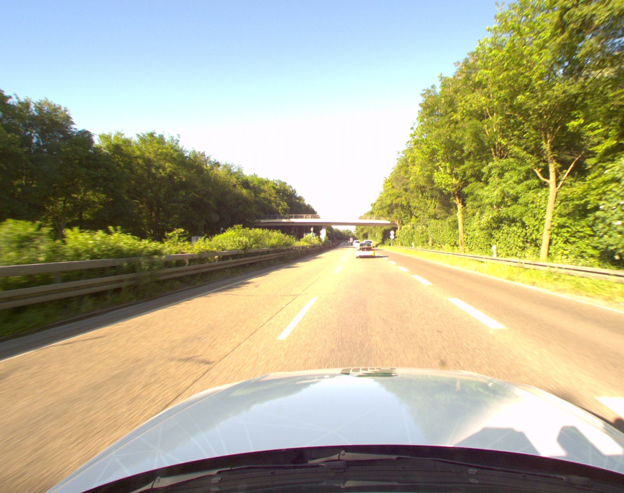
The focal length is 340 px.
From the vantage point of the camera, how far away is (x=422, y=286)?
1121 cm

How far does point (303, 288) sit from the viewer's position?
39.2ft

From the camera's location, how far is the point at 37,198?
32.8m

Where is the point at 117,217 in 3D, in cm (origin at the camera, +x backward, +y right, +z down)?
(-3956, -2019, -307)

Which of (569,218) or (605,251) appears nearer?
(605,251)

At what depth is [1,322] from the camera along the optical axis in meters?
6.79

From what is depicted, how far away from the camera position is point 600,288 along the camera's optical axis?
7.48 m

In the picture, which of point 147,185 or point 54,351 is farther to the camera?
point 147,185

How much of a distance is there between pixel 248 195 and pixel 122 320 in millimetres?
61909

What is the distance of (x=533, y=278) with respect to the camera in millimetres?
10534

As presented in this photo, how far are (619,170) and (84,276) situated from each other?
15.9 meters

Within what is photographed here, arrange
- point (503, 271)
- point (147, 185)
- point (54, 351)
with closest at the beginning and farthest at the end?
point (54, 351) → point (503, 271) → point (147, 185)

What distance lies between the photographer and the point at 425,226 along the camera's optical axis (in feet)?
147

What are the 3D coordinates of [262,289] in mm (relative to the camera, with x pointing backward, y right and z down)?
(-11842, -1562, 1421)

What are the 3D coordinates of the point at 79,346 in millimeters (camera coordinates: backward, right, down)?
(-5829, -3465, 1501)

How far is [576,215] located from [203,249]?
15.9 metres

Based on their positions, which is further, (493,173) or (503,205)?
(503,205)

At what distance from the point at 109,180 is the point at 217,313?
33388 millimetres

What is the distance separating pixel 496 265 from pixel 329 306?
937 cm

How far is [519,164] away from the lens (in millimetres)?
17972

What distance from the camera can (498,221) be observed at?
19.9 meters

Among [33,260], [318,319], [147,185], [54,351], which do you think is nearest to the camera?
[54,351]

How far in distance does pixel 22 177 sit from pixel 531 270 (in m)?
41.3
